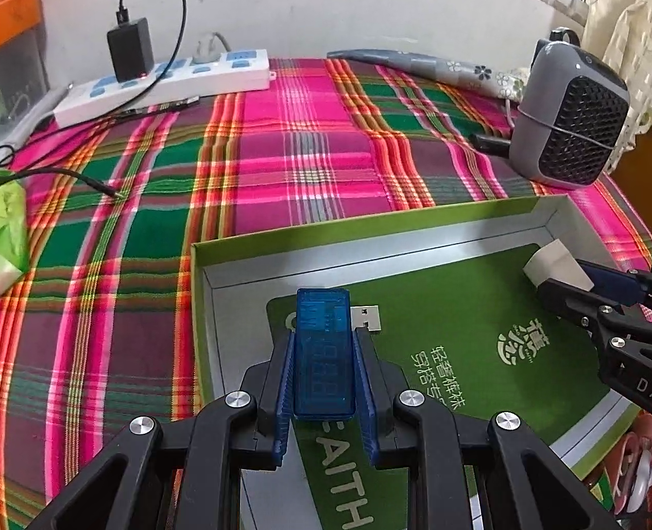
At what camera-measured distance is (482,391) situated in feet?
0.42

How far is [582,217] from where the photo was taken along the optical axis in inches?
6.50

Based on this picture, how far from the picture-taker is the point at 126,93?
242 mm

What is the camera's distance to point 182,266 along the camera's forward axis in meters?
0.15

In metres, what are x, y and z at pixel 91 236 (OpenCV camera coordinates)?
(-0.149, -0.017, 0.161)

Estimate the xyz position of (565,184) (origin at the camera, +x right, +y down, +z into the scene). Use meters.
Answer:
(0.224, -0.073, 0.227)

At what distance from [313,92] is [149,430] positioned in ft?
1.03

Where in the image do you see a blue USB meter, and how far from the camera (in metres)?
[324, 354], 0.122 metres

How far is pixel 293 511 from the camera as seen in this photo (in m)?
0.10

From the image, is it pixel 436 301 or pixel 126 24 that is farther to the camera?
pixel 126 24

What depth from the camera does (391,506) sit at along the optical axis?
0.10 metres

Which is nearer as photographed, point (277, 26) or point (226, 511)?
point (226, 511)

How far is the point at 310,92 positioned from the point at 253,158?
0.437ft

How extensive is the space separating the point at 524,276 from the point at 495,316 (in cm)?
4.2

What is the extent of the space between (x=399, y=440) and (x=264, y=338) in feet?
0.27

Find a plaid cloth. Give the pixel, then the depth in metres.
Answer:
(270, 153), 0.214 metres

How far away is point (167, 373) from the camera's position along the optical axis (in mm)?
124

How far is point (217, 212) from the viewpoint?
0.590 feet

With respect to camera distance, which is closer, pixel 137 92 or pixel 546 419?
pixel 546 419

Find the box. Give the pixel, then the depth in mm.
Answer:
(373, 228), 146 mm
